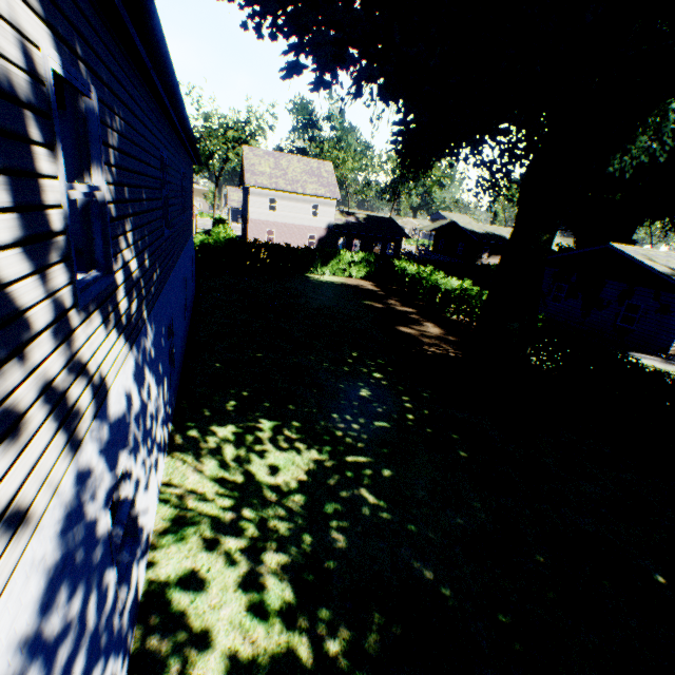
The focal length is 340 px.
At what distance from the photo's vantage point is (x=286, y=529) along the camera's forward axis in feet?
19.8

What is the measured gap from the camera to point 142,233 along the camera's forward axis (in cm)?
477

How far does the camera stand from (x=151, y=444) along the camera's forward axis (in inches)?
217

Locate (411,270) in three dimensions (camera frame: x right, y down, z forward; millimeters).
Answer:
(5825, -5246, 26438)

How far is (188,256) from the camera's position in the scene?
13914 millimetres

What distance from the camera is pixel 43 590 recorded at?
1.98m

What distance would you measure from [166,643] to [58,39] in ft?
20.3

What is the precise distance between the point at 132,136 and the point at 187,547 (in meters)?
6.03

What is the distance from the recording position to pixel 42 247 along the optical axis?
1.95m

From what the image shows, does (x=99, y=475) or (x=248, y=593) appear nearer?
(x=99, y=475)

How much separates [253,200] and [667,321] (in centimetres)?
3679

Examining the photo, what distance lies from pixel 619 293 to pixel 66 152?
28.1 meters

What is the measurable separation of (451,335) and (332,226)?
28093mm

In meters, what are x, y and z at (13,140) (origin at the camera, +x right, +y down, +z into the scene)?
(-1.59, -0.97, 1.66)

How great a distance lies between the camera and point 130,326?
159 inches

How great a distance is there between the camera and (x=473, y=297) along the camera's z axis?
1958 centimetres

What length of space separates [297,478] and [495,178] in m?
15.0

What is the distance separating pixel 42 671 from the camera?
197cm

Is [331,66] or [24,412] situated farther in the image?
[331,66]

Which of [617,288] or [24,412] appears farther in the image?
[617,288]

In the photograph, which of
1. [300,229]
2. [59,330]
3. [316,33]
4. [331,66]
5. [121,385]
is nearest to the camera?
[59,330]

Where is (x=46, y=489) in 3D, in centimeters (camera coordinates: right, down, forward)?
(-173, 91, 201)

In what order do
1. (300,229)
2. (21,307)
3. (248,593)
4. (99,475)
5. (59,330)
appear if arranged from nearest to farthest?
(21,307) < (59,330) < (99,475) < (248,593) < (300,229)
